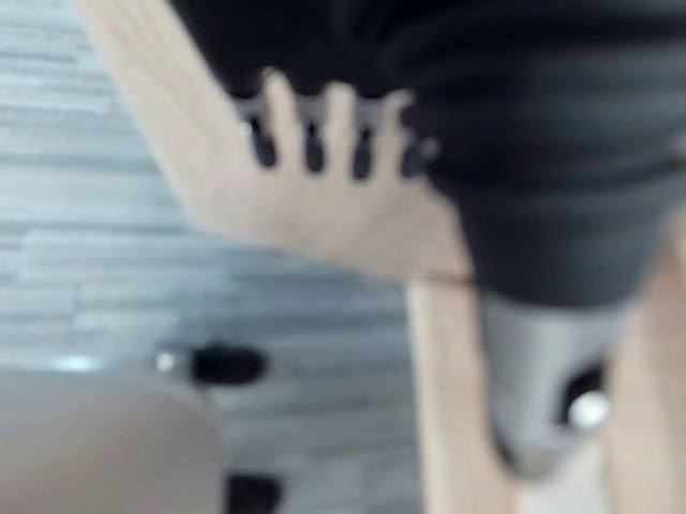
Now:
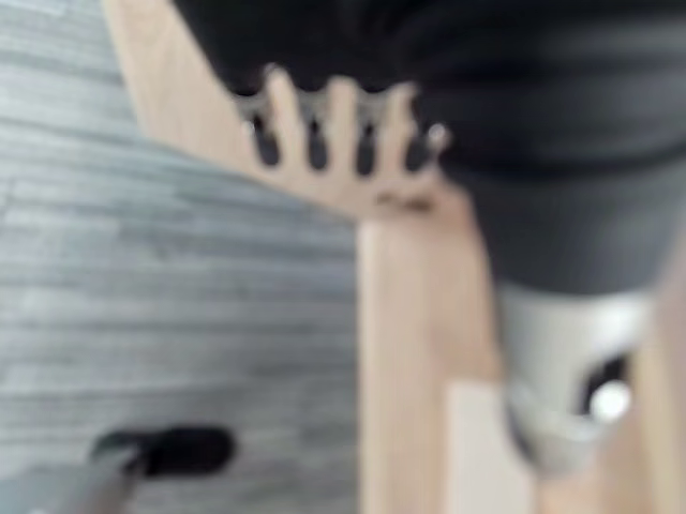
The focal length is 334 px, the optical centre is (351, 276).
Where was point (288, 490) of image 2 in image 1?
out of view
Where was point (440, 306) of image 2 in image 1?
hidden
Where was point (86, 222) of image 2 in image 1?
[147, 317]
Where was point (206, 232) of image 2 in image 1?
[258, 313]
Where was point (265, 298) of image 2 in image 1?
[319, 375]
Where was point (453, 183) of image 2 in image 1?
on the gripper
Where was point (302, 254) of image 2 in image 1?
[353, 324]
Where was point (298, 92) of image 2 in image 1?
on the gripper
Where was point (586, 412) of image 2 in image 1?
on the gripper
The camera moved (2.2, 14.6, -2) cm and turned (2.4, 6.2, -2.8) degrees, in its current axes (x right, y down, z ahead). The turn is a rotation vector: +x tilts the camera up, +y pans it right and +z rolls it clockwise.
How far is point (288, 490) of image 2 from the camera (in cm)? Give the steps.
Same point in image 1: out of view, so can't triangulate
Estimated depth ≈ 49.9 cm
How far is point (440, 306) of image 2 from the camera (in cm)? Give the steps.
Same point in image 1: hidden, so can't triangulate
Estimated depth ≈ 58.8 cm
